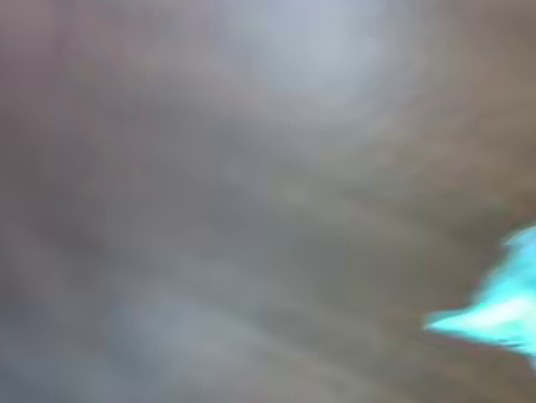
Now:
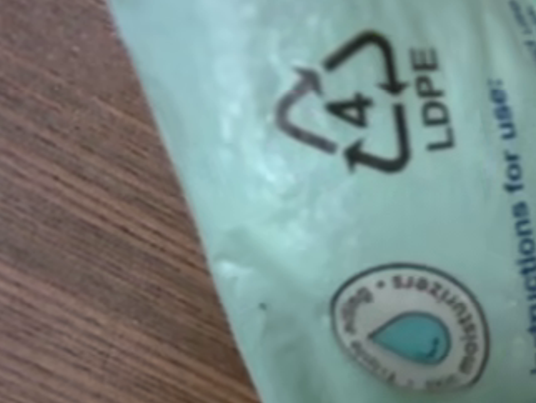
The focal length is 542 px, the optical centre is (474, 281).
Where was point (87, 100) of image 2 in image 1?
[268, 260]
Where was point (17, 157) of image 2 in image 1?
[248, 288]
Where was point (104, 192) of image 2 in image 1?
[279, 296]
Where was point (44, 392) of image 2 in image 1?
[271, 387]
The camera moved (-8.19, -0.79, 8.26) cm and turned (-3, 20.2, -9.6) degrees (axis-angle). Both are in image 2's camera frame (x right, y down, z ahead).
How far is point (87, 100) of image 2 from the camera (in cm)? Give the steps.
In image 1: (268, 260)
Lens distortion: too large to triangulate
Estimated depth ≈ 8.7 cm
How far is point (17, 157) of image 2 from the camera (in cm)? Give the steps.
In image 1: (248, 288)
Lens distortion: too large to triangulate
Estimated depth ≈ 8.8 cm
